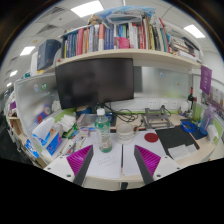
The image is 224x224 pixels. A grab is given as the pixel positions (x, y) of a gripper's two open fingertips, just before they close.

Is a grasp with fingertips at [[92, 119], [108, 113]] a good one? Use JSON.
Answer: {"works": true}

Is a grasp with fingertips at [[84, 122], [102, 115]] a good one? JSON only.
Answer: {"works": false, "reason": "finger_hits_object"}

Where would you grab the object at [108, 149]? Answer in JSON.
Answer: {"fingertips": [[94, 116], [108, 117]]}

